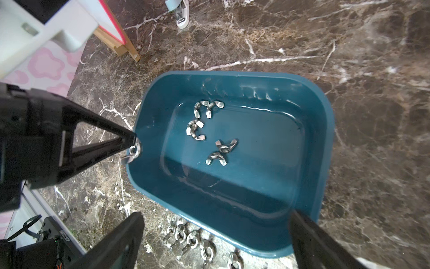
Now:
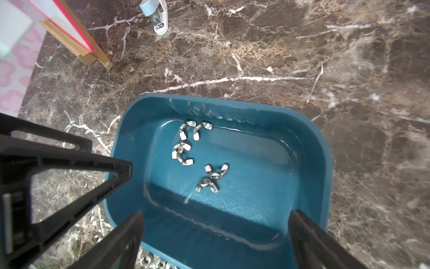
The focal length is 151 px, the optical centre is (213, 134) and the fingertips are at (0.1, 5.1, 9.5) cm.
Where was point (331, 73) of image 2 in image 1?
[343, 49]
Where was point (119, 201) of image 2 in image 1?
[138, 170]
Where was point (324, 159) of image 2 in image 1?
[326, 125]
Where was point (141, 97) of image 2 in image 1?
[162, 75]
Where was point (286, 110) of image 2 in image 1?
[291, 76]
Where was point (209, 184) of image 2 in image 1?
[219, 156]
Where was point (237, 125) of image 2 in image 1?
[247, 102]
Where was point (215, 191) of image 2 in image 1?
[224, 163]
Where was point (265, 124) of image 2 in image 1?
[273, 97]
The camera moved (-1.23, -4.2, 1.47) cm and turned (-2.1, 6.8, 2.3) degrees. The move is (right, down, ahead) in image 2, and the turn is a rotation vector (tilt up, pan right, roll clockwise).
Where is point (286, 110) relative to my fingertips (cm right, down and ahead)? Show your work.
Match in image 1: (291, 76)
Lens distortion: small
Without the rotation = (291, 76) rotated by (2.1, -6.8, -2.3) degrees = (268, 70)
Disparity in y = 70 - 110 = -40 px
Pixels from centre = 70 - 134 = -64 px
Depth = (focal length * move down - pixels from centre * move ahead) / disparity = (151 * (-4.2) - (-64) * 1.47) / (-40) = (-634.2 - (-94.08)) / (-40) = -540.12 / (-40) = 13.5 cm
Right of the camera ≈ 6.6 cm
Down from the camera ≈ -2.0 cm
From the fingertips = (right, down, depth) - fingertips = (6.6, -2.0, 13.5) - (0.1, 5.1, 9.5) = (6.5, -7.1, 4.0) cm
Would closing now pinch that exact spot? no
